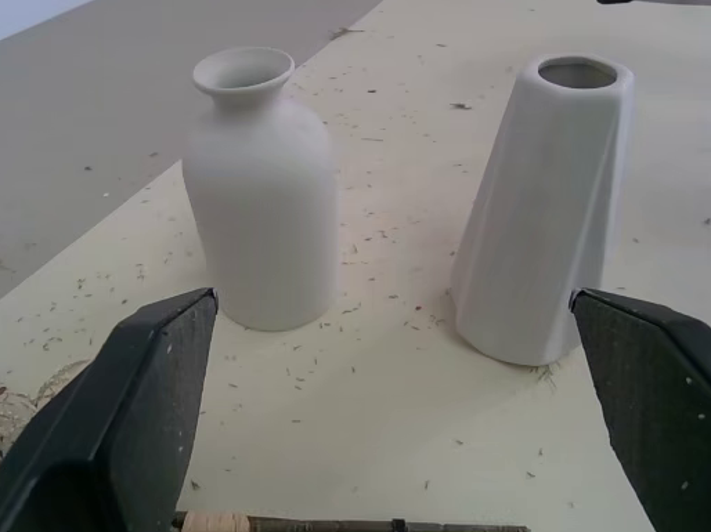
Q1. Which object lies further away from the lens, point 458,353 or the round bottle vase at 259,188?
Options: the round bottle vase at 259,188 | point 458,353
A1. point 458,353

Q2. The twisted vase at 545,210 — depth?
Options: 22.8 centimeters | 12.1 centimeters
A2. 22.8 centimeters

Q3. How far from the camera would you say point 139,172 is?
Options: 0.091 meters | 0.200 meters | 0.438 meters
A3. 0.438 meters

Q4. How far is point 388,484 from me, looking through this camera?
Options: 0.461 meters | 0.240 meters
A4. 0.240 meters

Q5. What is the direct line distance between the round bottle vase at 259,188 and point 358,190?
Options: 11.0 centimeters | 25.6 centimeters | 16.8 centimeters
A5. 16.8 centimeters

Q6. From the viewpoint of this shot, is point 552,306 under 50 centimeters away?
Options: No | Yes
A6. Yes

